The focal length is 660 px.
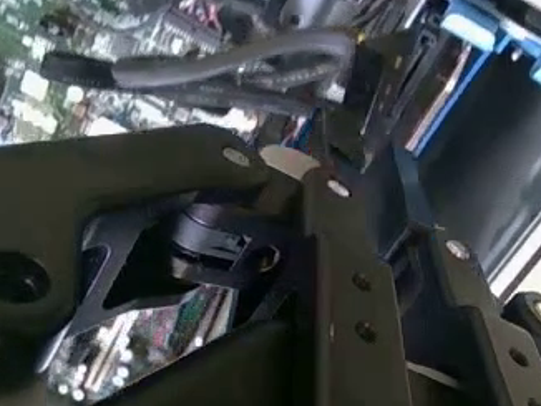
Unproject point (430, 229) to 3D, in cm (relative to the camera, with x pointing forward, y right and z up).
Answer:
(12.3, 3.1, -0.5)

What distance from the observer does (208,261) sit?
10.8 centimetres

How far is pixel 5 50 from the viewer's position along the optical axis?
0.361 m

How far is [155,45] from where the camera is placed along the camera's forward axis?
0.346 m

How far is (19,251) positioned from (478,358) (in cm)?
5.9

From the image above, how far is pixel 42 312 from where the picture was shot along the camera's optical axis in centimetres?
7.0

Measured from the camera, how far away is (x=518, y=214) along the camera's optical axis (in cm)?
22.6

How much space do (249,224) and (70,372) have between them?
37.5 centimetres

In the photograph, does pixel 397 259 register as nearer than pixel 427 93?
Yes

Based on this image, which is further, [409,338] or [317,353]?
[409,338]

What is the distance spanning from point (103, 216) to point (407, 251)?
58mm

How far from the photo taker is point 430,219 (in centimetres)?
12.7

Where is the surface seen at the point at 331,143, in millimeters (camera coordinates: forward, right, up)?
(139, 13, 13)

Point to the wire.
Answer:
(198, 65)

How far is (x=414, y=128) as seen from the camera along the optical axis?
20.9 centimetres

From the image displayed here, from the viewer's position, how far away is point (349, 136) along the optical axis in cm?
14.3
